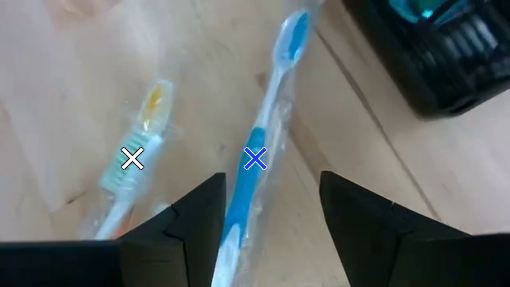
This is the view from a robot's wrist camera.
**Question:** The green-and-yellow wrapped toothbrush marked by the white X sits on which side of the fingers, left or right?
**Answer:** left

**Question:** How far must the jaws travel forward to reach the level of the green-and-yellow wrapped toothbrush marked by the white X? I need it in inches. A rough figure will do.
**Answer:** about 1 inch

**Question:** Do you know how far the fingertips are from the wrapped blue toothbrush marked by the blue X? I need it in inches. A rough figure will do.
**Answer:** about 1 inch

